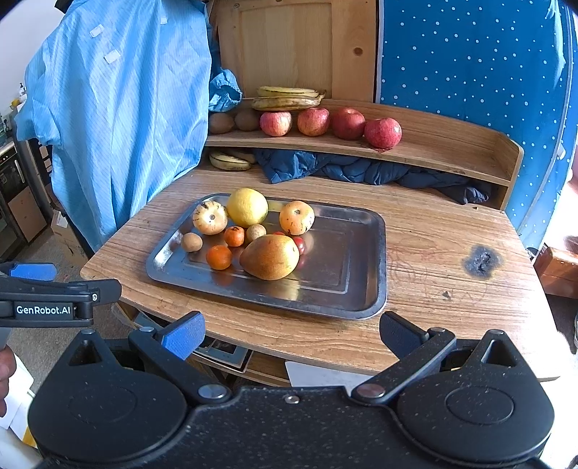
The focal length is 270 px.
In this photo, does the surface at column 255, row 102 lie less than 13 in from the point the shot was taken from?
no
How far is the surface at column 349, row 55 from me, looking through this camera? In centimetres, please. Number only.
43.9
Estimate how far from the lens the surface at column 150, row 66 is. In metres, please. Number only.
0.360
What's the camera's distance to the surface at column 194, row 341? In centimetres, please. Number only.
10.9
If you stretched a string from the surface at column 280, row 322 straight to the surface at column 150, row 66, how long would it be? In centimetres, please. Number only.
48.7
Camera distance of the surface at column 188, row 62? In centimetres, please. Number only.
45.1
